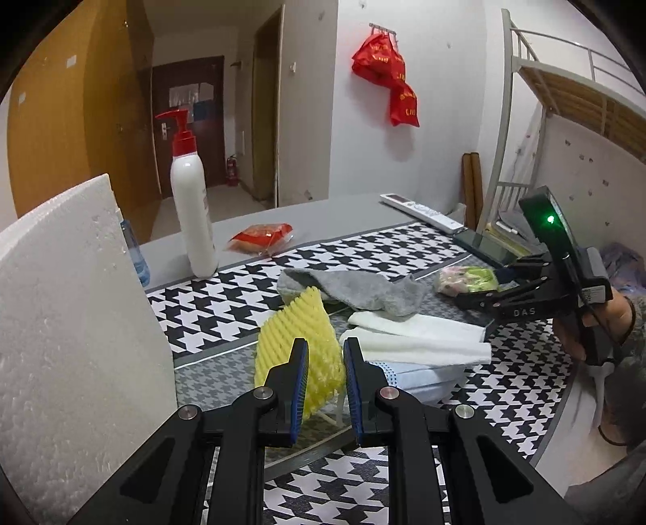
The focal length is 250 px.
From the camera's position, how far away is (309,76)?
112.8 cm

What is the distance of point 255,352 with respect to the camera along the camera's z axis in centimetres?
20.0

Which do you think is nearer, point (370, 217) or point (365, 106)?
point (370, 217)

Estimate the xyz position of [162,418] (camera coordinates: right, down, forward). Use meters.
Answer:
(-0.113, 0.095, 0.126)

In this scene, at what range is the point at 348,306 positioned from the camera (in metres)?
0.250

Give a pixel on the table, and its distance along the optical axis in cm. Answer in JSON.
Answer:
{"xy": [250, 291], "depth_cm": 26.6}

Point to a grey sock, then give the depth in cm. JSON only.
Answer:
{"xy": [355, 287], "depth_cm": 25.0}

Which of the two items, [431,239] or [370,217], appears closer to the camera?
[431,239]

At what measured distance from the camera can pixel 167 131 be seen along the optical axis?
2451 millimetres

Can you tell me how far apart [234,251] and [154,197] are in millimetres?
2992

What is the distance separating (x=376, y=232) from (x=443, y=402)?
288 millimetres

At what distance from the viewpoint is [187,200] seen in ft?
0.718

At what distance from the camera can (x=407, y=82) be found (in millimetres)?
1127

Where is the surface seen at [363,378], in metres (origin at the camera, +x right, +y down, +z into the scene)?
(0.014, 0.036, 0.086)

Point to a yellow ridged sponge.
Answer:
(290,326)

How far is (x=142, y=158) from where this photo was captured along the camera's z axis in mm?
1851

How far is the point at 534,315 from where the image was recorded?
154mm

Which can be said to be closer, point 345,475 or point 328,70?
point 345,475

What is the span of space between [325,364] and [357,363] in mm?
22

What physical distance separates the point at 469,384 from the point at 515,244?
52.06 inches
